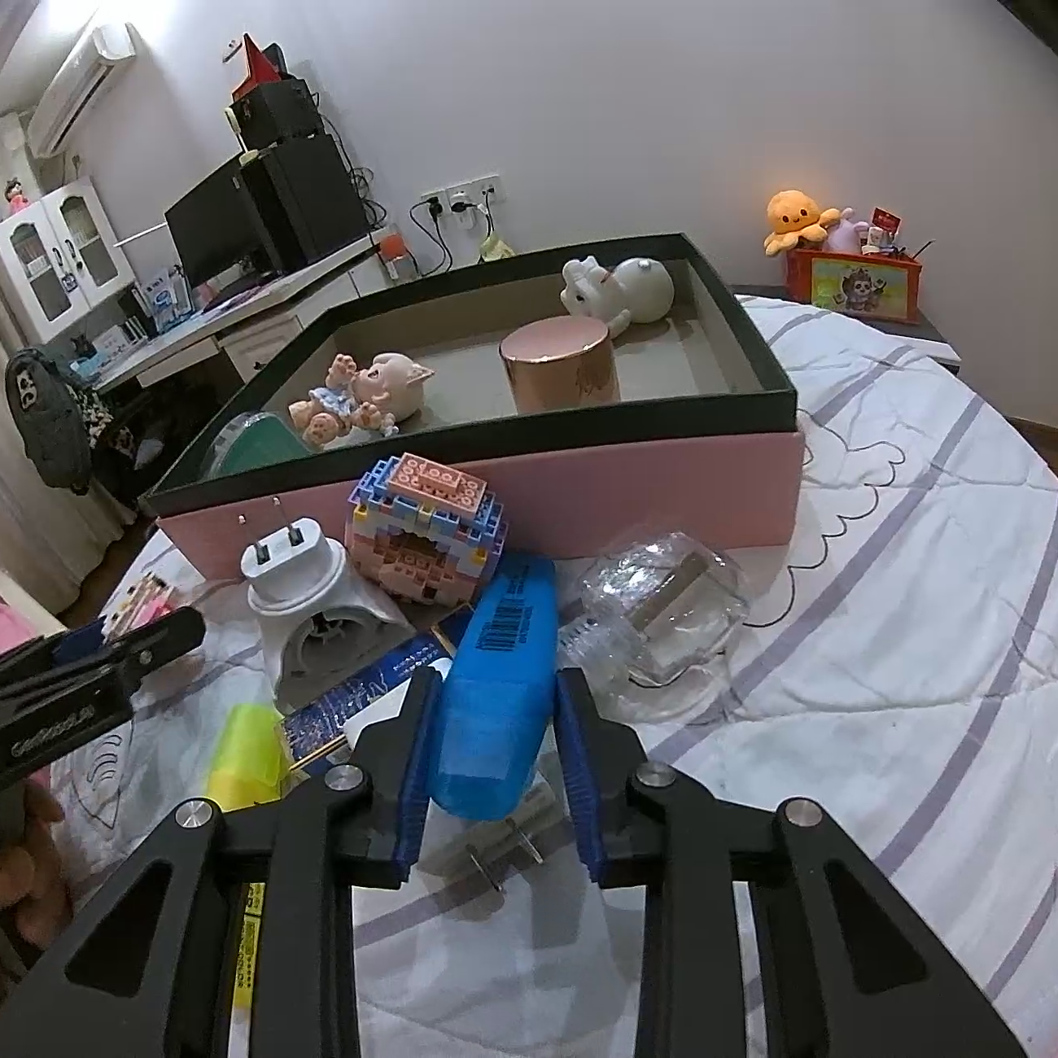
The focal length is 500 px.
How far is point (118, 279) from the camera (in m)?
1.587
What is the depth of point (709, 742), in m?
0.119
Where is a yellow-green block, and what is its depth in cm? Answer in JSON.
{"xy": [245, 754], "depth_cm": 13.5}
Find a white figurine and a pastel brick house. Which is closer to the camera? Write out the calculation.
White figurine: at (619, 294), depth ~ 26.5 cm
Pastel brick house: at (428, 530), depth ~ 14.7 cm
Depths: 14.7 < 26.5
Answer: pastel brick house
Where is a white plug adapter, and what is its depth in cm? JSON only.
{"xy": [310, 603], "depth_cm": 14.5}
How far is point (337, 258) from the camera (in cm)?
109.2
